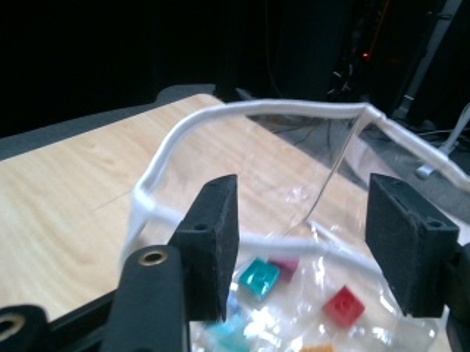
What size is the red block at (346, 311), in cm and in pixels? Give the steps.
Real span ≈ 3.2 cm
Edge pixels: (332, 297), (356, 320)
Span in the image = √((356 - 332)² + (320 - 297)²) = 33 px
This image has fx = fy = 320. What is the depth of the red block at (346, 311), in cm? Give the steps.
Distance = focal length × real span / span in the image = 320 × 3.2 / 33 = 31.0 cm
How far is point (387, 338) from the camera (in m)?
0.328
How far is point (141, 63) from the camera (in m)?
1.321
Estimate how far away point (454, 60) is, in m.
1.753
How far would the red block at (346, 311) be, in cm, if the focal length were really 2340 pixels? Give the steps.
Distance = focal length × real span / span in the image = 2340 × 3.2 / 33 = 226.9 cm
